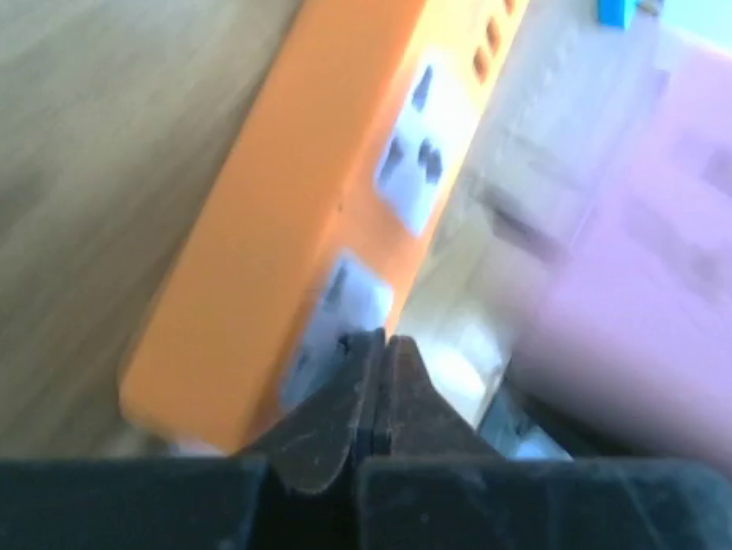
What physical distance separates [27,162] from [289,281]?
46mm

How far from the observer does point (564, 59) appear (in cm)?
33.5

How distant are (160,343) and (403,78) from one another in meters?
0.071

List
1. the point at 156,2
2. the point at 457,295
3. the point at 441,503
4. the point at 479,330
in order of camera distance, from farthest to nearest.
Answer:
the point at 479,330
the point at 457,295
the point at 156,2
the point at 441,503

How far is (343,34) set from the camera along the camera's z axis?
0.128 meters

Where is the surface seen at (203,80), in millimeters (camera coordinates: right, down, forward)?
(-32, -38, 123)

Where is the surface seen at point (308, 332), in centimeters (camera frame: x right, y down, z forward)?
(-1.1, 1.1, 12.2)

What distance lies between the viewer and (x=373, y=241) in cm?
13.4

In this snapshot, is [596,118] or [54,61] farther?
[596,118]

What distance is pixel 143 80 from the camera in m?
0.112

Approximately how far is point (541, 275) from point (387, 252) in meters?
0.057

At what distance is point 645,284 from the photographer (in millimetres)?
84

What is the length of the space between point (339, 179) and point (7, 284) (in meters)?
0.058

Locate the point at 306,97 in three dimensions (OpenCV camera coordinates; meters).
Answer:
(-0.012, -0.036, 0.127)

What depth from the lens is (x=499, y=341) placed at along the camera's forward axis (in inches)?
15.21

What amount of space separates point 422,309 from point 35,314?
17.0cm

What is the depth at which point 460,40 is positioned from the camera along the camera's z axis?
5.66 inches

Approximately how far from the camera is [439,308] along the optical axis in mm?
275

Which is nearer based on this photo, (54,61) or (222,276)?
(54,61)

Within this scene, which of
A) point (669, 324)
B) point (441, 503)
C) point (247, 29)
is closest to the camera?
point (441, 503)

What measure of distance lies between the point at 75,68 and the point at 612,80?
44.0cm

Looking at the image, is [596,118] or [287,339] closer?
[287,339]

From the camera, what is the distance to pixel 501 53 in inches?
6.60
